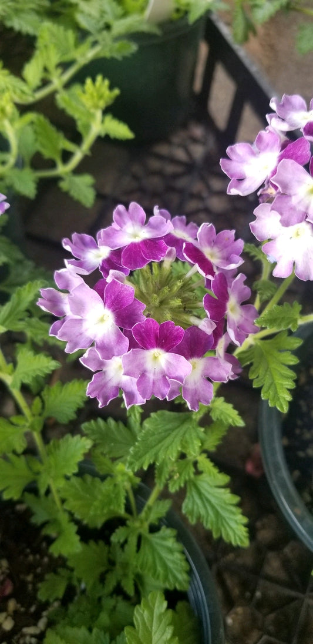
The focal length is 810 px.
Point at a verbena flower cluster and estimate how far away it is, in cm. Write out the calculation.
Position in the image: (152, 307)
Endpoints: (56, 272), (239, 343)
Size in pixels = sqrt((239 - 56)^2 + (343 - 272)^2) = 196 px
Real size: about 6.0 cm
Distance = focal length * real size / size in pixels = 810 * 6.0 / 196 = 24.8 cm
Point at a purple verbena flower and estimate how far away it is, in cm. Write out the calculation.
Position in the image: (100, 318)
Endpoints: (60, 339), (133, 297)
Size in pixels = sqrt((133 - 60)^2 + (339 - 297)^2) = 84 px
Real size: about 2.5 cm
Distance = focal length * real size / size in pixels = 810 * 2.5 / 84 = 24.1 cm
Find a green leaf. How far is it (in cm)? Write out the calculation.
Position in the image: (273, 368)
Endpoints: (271, 338), (280, 411)
Size in pixels = sqrt((280 - 271)^2 + (411 - 338)^2) = 74 px
Real size: about 2.4 cm
Distance = focal length * real size / size in pixels = 810 * 2.4 / 74 = 26.3 cm
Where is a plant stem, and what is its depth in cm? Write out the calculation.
Position in the image: (77, 154)
Endpoints: (46, 177), (101, 111)
Size in pixels = sqrt((101 - 46)^2 + (177 - 111)^2) = 86 px
Real size: about 4.1 cm
Distance = focal length * real size / size in pixels = 810 * 4.1 / 86 = 38.6 cm
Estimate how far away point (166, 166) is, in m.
0.49
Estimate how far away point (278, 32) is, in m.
0.51
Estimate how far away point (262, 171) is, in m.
0.25
